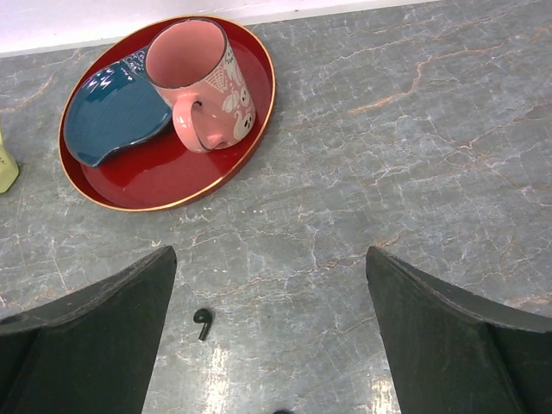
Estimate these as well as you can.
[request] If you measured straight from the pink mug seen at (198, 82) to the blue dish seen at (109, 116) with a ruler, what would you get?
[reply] The vector from the pink mug to the blue dish has a length of 21.2 centimeters.
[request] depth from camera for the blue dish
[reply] The estimated depth of the blue dish from the camera is 45.0 centimeters.
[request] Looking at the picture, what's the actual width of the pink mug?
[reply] The pink mug measures 8.0 centimeters across.
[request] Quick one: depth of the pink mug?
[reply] The camera is separated from the pink mug by 30.3 centimeters.
